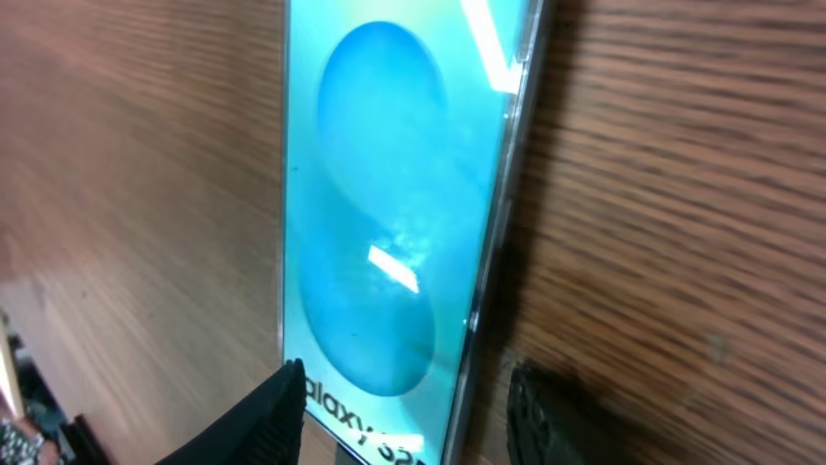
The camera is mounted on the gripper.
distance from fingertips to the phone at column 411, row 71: 6.8 cm
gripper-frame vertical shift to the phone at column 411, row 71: up: 6.5 cm
